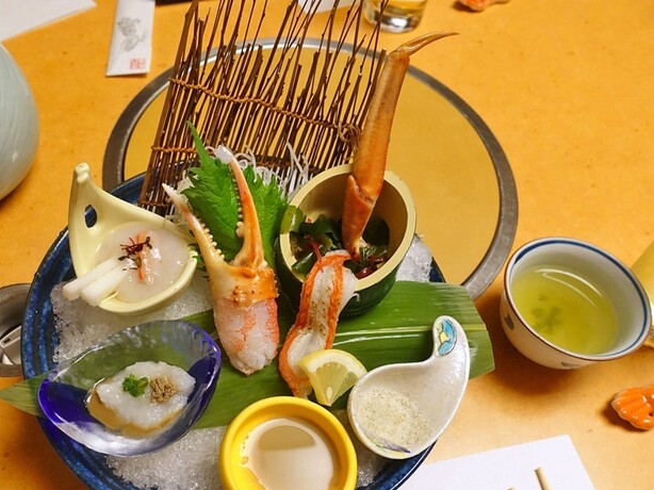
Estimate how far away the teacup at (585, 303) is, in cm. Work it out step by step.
Opposite edges: (499, 305), (650, 305)
True size ≈ 9.6 cm
Apparent size = 650 - 499 = 151 px
Focal length ≈ 600 px
Depth = focal length * true size / apparent size = 600 * 9.6 / 151 = 38.1 cm
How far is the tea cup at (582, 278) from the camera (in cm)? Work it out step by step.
Opposite edges: (499, 303), (649, 303)
True size ≈ 9.6 cm
Apparent size = 649 - 499 = 150 px
Depth = focal length * true size / apparent size = 600 * 9.6 / 150 = 38.4 cm
